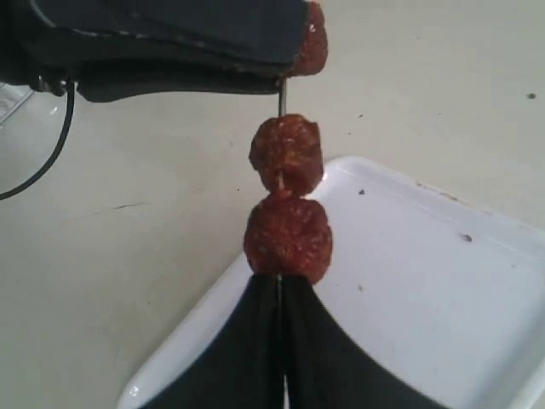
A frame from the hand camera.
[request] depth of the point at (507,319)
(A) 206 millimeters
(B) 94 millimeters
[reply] A
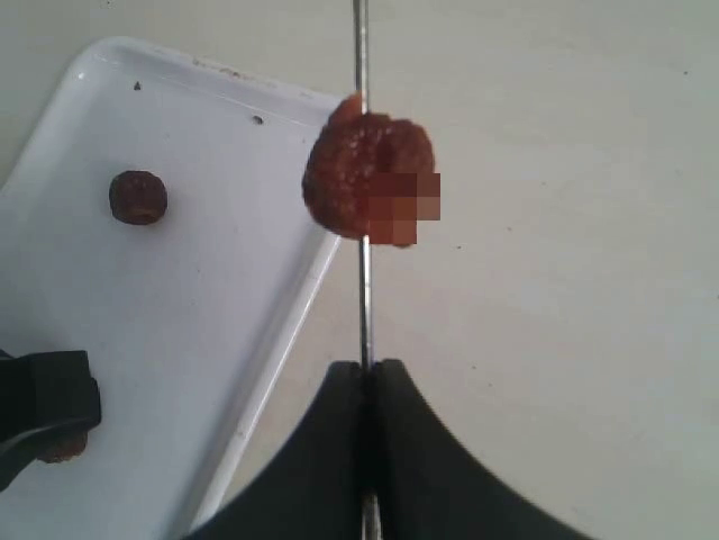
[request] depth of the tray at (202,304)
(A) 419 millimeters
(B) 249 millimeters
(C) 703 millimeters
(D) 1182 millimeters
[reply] B
